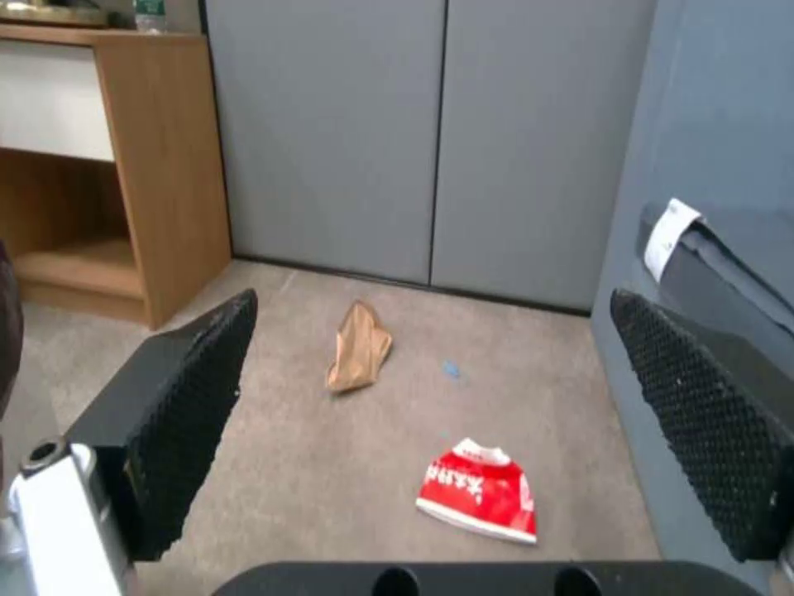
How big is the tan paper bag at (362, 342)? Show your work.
True span ≈ 19.1 cm
Endpoints: (337, 394), (377, 314)
Apparent span = √((377 - 337)² + (394 - 314)²) = 89 px
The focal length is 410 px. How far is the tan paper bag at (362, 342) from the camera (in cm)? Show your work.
Depth = focal length × true span / apparent span = 410 × 19.1 / 89 = 88.0 cm
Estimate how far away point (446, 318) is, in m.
1.012
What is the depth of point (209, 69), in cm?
100.9
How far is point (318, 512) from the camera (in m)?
0.580
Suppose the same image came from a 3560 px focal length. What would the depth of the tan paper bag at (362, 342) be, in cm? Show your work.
Depth = focal length × true span / apparent span = 3560 × 19.1 / 89 = 764.0 cm
